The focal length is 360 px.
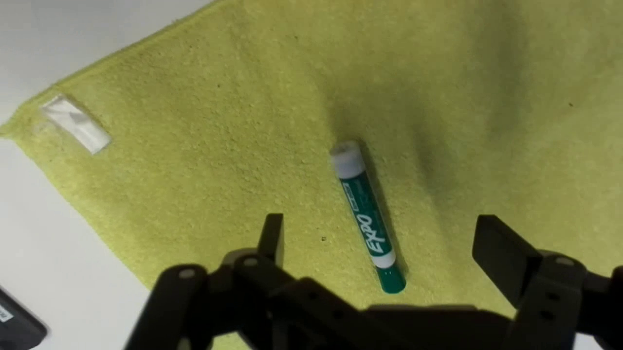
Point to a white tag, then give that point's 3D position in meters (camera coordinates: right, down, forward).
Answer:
[77,125], at (-0.144, -0.032, 0.218)

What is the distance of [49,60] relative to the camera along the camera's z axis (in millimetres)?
202

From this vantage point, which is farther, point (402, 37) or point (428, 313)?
point (402, 37)

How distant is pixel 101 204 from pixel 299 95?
0.506ft

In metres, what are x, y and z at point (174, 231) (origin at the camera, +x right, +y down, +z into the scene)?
(-0.098, 0.038, 0.251)

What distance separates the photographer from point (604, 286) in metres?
0.111

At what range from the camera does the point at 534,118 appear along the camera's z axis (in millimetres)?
215

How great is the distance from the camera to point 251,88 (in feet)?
0.682

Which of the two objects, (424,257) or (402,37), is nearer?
(402,37)

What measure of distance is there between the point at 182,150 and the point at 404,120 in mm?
139

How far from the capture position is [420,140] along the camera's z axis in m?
0.220

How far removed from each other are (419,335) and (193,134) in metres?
0.179

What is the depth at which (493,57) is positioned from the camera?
20.0 cm

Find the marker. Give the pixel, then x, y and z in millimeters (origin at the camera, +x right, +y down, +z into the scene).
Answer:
(367, 216), at (35, 26, 228)

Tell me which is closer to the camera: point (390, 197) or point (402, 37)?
point (402, 37)

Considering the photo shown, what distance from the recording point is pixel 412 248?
0.253 m

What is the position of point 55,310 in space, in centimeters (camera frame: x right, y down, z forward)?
(-20.2, 10.5, 28.1)

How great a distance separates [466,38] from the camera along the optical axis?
19.6cm

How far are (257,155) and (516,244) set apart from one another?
15.1 centimetres
